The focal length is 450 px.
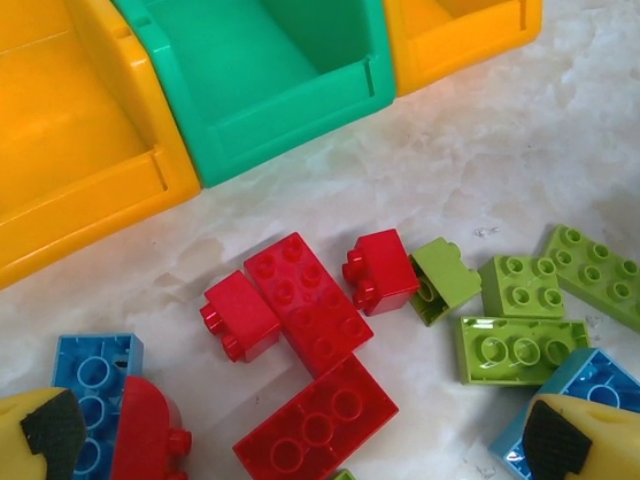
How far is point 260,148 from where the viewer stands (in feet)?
0.751

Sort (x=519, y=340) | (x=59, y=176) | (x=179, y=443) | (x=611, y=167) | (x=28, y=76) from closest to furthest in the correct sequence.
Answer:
(x=179, y=443), (x=519, y=340), (x=59, y=176), (x=28, y=76), (x=611, y=167)

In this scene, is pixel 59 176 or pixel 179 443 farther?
pixel 59 176

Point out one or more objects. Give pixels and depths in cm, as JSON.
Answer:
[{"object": "rounded red brick", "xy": [145, 441], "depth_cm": 16.5}, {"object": "flat red brick", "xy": [317, 430], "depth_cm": 18.6}, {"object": "green bin", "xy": [248, 62], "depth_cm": 29.5}, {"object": "orange bins", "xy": [41, 131], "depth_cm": 25.4}]

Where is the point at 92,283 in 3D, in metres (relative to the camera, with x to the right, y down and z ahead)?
(-0.115, 0.022, 0.221)

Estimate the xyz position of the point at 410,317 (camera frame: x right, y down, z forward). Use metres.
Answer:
(0.046, 0.040, 0.233)

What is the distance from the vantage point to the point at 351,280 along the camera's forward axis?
227 mm

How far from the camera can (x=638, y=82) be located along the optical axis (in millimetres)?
333

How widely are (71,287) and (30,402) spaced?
156mm

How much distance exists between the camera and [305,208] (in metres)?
0.255

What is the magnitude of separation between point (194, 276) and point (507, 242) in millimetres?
173

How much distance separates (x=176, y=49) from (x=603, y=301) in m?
0.293

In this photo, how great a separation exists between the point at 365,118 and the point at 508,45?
102 millimetres

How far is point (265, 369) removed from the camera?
21.3cm

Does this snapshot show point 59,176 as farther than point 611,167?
No

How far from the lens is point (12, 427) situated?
71 mm

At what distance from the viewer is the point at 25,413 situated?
7.5 cm

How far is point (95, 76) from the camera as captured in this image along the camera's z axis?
27.6 cm
